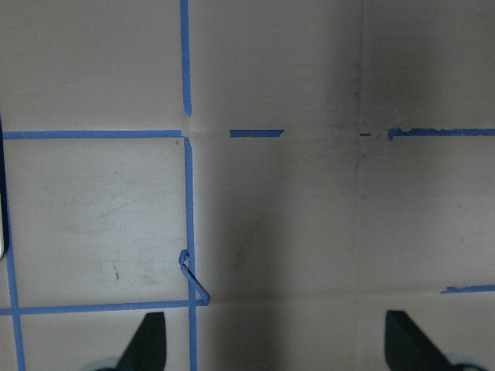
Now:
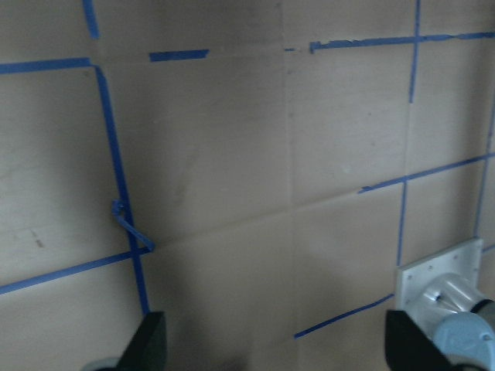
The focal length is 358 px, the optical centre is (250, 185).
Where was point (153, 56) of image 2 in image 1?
[233, 133]
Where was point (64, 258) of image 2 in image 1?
[133, 293]
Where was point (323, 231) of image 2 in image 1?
hidden
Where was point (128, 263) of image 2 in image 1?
[184, 312]
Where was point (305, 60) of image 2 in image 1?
[383, 146]
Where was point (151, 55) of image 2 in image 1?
[231, 131]
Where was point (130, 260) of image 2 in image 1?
[186, 308]
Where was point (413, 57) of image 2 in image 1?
out of view
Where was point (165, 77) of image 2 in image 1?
[241, 151]
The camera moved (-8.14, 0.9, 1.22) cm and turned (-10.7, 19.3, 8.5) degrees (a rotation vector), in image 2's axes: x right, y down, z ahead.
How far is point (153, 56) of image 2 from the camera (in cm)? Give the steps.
In image 1: (233, 133)
Lens distortion: small
Corrected for the turn = (233, 133) rotated by (10.7, -19.3, -8.5) degrees = (87, 67)
Shift in x = 87 - 153 = -66 px
Pixels from centre = 87 - 250 = -163 px
Depth = (focal length · move right - pixels from centre · move ahead) / shift = (358 · (-8.14) - (-163) · 1.22) / (-66) = (-2914.12 - (-198.86)) / (-66) = -2715.26 / (-66) = 41.1 cm
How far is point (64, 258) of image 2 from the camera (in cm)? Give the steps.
In image 1: (133, 293)
Lens distortion: small
Corrected for the turn = (133, 293) rotated by (10.7, -19.3, -8.5) degrees = (3, 263)
Shift in x = 3 - 64 = -61 px
Pixels from centre = 3 - 250 = -247 px
Depth = (focal length · move right - pixels from centre · move ahead) / shift = (358 · (-8.14) - (-247) · 1.22) / (-61) = (-2914.12 - (-301.34)) / (-61) = -2612.78 / (-61) = 42.8 cm
